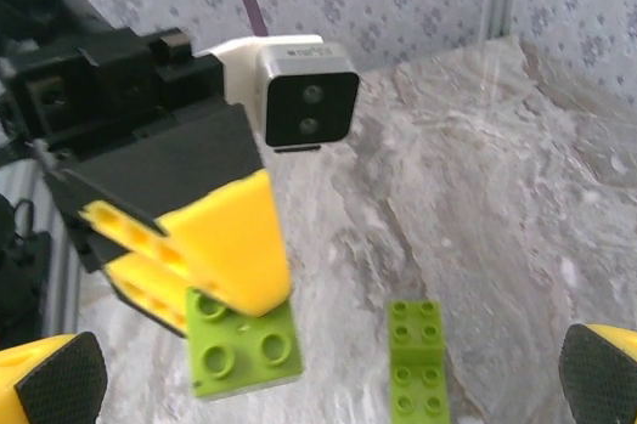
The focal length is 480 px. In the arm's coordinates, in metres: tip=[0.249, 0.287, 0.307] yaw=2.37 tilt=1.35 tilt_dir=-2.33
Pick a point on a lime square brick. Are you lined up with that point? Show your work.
Lime square brick: at (240, 354)
Spot straight below the gripper: below the image
Offset right in the image: about -0.028 m
Offset up in the image: about 0.023 m
Image right, in the arm's axes = (cos(yaw), sin(yaw)) = (cos(2.37), sin(2.37)) = (-0.717, 0.697)
Image up, in the arm's axes = (-sin(yaw), cos(yaw)) = (-0.697, -0.717)
Move = offset right * image right + offset up * image up = -0.028 * (-0.717, 0.697) + 0.023 * (-0.697, -0.717) = (0.004, -0.036) m
Target = tip + move = (0.249, 0.287) + (0.004, -0.036) = (0.253, 0.251) m
Length of the move = sqrt(0.004^2 + (-0.036)^2) = 0.036 m
Lined up (within 0.02 m)? 0.036 >= 0.02, so no
